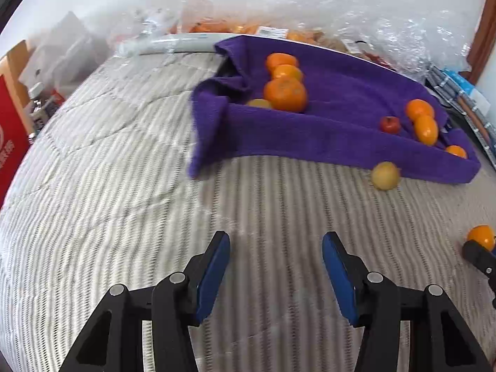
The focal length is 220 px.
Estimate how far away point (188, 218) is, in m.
0.128
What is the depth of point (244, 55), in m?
0.239
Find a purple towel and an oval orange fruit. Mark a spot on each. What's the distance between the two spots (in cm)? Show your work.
Purple towel: pixel (351, 92), depth: about 26.1 cm
Oval orange fruit: pixel (284, 93), depth: about 18.2 cm
Offset in the image plane: about 10.2 cm
Depth offset = 26.1 - 18.2 = 7.9 cm
Total distance = sqrt(offset in the image plane^2 + depth offset^2) = sqrt(10.2^2 + 7.9^2) = 12.9 cm
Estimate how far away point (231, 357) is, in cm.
8.1
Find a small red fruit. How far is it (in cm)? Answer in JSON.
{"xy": [390, 125], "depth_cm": 20.4}
